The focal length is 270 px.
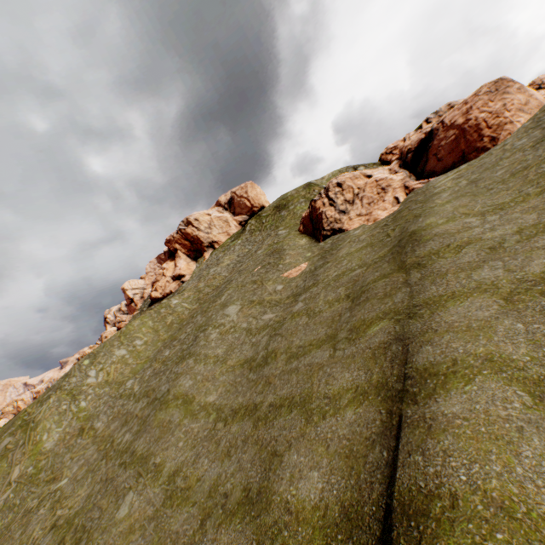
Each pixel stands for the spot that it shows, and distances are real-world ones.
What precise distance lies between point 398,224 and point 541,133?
29.1 ft

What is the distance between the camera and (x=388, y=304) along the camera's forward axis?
11.0 m

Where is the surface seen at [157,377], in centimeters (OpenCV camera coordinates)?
(-926, 850, 2203)

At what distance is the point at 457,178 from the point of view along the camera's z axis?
1909cm

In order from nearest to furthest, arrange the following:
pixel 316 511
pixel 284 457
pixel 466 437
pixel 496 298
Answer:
pixel 466 437 → pixel 316 511 → pixel 496 298 → pixel 284 457

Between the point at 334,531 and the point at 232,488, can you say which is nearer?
the point at 334,531

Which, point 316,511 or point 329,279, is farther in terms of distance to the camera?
point 329,279

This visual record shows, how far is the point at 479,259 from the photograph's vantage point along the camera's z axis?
31.7ft

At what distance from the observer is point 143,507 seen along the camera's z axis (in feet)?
35.9

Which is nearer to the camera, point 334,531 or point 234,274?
point 334,531

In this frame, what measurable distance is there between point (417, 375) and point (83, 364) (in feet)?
104

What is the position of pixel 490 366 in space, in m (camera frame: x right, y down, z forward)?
(4.76, 2.06, 5.96)

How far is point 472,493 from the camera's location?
4203 mm

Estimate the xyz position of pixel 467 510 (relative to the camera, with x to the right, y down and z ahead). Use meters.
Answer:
(2.91, 3.55, 4.06)

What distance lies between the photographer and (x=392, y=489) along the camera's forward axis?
521 cm

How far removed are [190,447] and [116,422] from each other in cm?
1083

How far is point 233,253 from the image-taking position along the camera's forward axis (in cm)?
4891

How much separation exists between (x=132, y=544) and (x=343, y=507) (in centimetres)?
876

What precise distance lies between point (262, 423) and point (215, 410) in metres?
4.38

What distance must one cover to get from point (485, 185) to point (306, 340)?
13.1m

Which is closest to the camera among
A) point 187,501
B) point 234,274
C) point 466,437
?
point 466,437

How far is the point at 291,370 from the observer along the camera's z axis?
12391 millimetres

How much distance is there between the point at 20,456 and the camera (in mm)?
20156
